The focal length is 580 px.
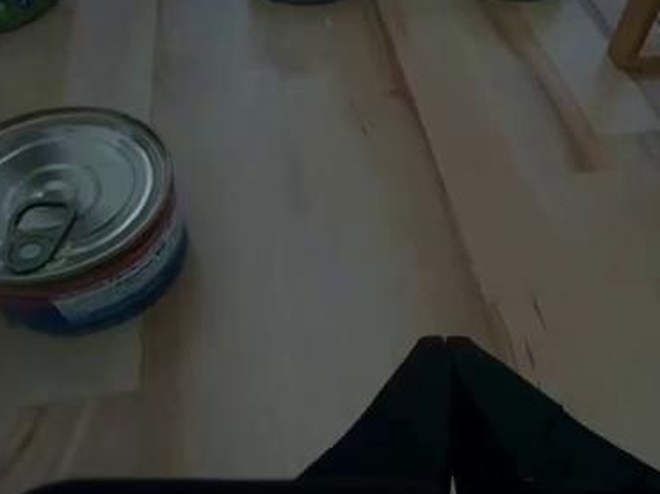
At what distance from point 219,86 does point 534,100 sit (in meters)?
0.173

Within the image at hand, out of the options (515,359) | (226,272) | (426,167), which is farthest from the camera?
(426,167)

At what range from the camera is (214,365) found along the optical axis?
0.224 m

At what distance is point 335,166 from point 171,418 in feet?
0.451

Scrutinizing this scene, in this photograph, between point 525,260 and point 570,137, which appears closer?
point 525,260

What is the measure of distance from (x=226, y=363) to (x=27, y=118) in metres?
0.125

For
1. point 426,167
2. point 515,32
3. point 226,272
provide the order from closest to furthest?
point 226,272 < point 426,167 < point 515,32

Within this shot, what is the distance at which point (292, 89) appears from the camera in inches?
12.64

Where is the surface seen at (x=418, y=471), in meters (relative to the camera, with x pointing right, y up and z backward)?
(0.009, -0.023, -0.058)

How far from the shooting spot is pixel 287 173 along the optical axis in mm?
283

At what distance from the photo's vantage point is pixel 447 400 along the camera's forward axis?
76 mm

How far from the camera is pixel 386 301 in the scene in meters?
0.239

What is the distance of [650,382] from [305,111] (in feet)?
0.687

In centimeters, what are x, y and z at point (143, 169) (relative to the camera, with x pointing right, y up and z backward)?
(-7.0, 2.9, -22.8)

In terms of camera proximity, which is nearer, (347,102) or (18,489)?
(18,489)

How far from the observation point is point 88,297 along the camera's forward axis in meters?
0.214

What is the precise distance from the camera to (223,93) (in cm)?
31.9

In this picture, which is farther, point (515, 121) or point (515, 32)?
point (515, 32)

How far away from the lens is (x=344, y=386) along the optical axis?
217mm

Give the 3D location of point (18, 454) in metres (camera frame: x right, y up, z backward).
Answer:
(-0.105, -0.070, -0.206)

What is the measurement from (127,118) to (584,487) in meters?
0.229

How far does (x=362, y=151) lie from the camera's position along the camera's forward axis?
11.46 inches

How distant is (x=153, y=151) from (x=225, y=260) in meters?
0.053
